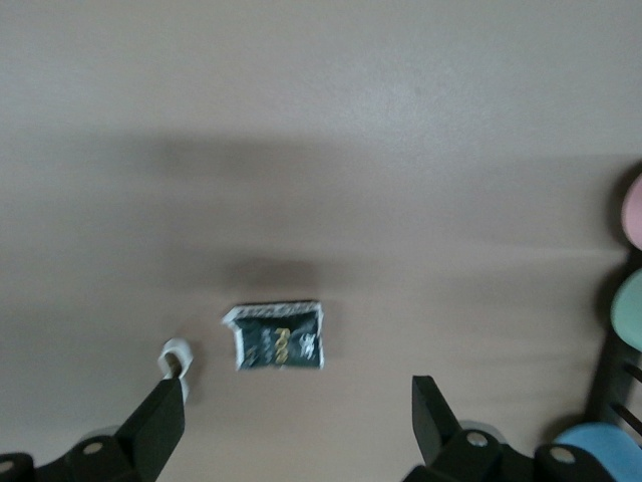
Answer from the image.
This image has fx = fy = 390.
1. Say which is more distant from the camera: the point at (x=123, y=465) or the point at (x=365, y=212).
The point at (x=365, y=212)
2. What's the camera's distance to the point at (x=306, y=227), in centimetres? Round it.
32 cm
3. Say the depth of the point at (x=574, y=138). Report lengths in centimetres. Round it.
29 cm
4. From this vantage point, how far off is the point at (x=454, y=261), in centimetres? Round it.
32 cm
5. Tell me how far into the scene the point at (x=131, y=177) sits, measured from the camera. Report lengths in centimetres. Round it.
30 cm
